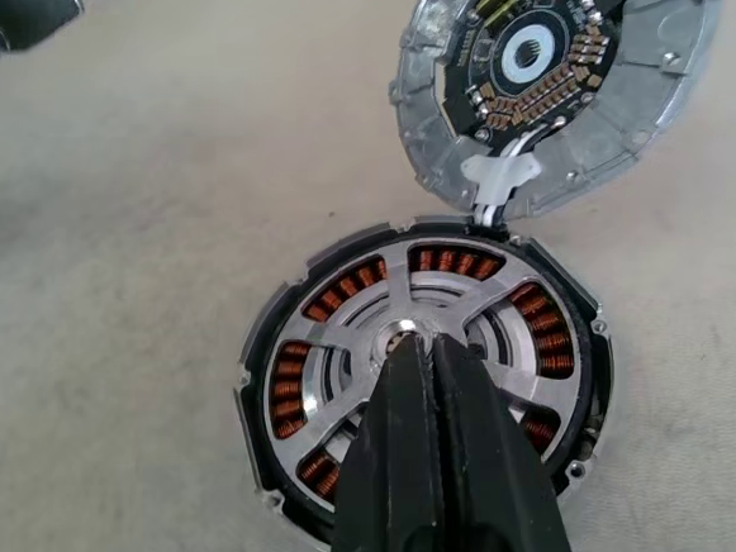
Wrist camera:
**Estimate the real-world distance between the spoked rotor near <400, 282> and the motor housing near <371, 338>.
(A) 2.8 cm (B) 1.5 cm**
(B) 1.5 cm

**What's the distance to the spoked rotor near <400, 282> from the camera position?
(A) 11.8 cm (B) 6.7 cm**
(A) 11.8 cm

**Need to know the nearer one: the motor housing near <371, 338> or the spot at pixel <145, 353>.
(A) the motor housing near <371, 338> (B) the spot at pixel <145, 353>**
(A) the motor housing near <371, 338>

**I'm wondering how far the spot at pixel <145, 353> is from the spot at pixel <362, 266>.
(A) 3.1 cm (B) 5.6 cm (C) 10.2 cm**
(C) 10.2 cm

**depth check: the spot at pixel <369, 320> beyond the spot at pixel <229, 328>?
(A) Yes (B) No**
(B) No

